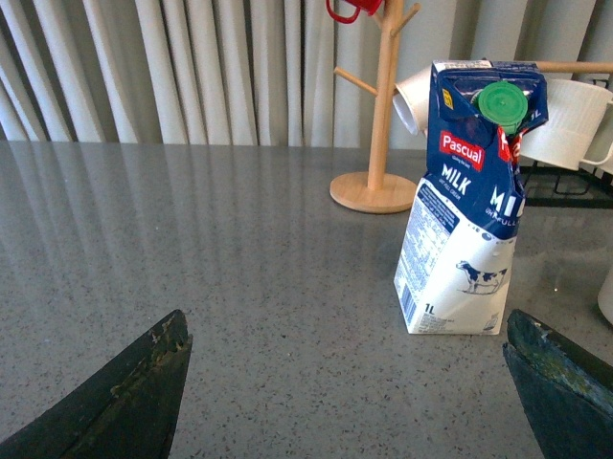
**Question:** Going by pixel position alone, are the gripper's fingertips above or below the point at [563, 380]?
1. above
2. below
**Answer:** 1

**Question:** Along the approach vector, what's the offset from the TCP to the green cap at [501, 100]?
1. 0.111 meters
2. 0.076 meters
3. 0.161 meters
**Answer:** 3

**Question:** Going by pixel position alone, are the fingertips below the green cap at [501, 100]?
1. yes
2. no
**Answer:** 1

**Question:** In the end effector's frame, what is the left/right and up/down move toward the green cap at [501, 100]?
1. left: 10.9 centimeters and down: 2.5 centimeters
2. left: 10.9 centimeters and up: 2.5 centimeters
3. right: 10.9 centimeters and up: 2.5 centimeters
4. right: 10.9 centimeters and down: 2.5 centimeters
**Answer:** 3

